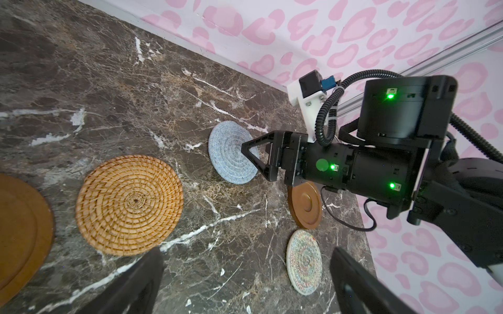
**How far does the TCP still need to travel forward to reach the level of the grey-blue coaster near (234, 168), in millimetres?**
about 199 mm

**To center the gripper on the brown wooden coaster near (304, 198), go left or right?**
right

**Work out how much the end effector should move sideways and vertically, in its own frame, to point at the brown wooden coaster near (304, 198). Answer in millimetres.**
right by 138 mm; down by 169 mm

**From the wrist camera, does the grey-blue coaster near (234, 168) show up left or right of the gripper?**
left

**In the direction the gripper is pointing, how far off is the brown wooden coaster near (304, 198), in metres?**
about 0.251 m

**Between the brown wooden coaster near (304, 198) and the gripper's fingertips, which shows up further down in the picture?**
the gripper's fingertips

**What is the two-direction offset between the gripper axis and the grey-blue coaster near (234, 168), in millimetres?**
left by 14 mm; down by 64 mm

